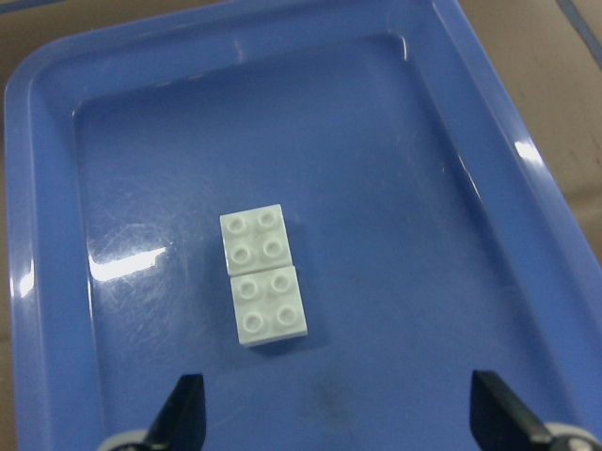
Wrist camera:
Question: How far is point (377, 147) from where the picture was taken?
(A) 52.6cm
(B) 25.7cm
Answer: B

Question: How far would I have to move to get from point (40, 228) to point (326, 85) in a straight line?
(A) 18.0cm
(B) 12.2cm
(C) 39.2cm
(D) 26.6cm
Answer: A

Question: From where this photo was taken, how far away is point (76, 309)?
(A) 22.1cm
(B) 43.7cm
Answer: A

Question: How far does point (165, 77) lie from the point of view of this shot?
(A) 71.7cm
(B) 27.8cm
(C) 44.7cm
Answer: B

